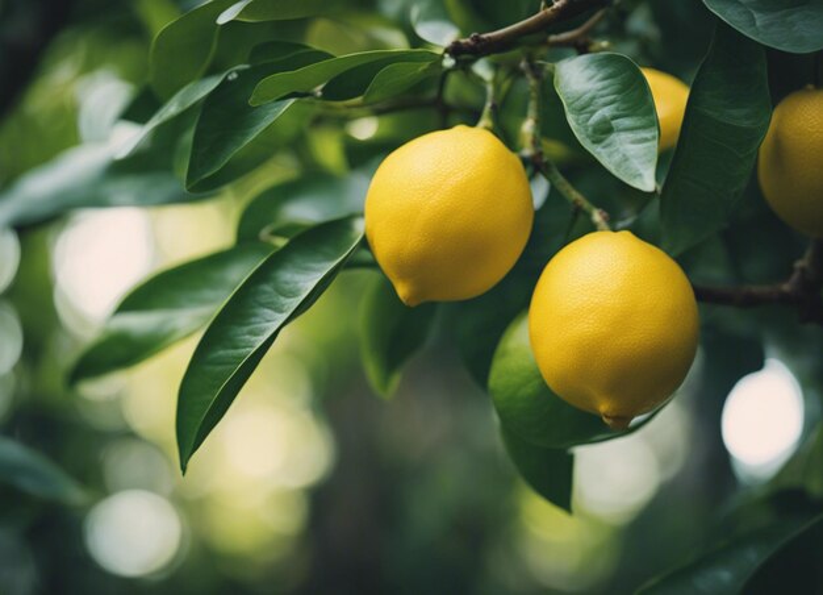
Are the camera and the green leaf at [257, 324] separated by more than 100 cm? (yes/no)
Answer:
no
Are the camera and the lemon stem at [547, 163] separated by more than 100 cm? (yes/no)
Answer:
no
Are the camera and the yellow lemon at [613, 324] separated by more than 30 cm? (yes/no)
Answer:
yes
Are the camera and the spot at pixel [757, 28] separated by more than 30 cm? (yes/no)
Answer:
yes
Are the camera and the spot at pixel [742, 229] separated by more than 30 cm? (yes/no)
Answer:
yes
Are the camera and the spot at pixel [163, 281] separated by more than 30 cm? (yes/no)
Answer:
yes
